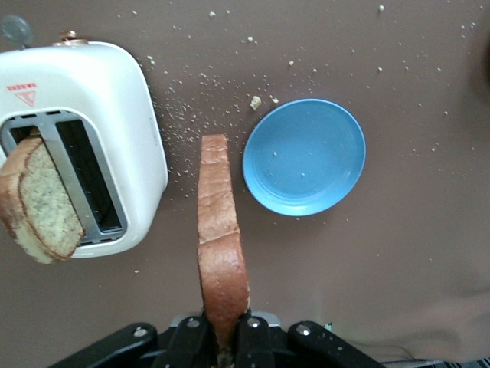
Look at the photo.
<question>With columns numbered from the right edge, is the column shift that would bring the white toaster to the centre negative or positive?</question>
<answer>negative</answer>
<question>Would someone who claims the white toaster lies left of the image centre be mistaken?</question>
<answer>no</answer>
